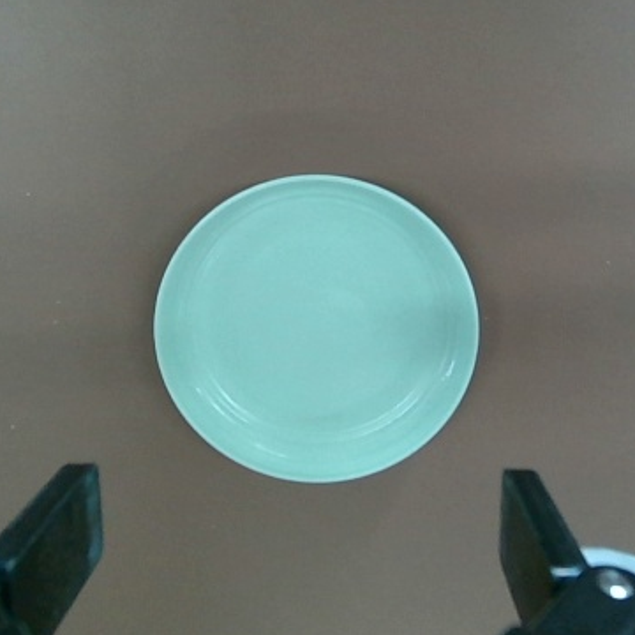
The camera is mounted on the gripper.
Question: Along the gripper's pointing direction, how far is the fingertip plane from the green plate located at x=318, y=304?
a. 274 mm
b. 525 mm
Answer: a

